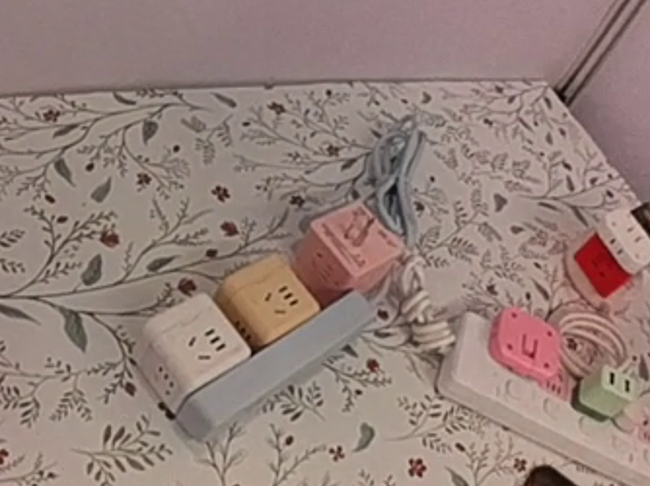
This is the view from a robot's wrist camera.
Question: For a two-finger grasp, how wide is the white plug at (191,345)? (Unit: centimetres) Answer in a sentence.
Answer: Side to side, the width of the white plug at (191,345) is about 7.0 centimetres.

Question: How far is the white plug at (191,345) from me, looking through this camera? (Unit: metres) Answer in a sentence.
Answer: The white plug at (191,345) is at a depth of 0.429 metres.

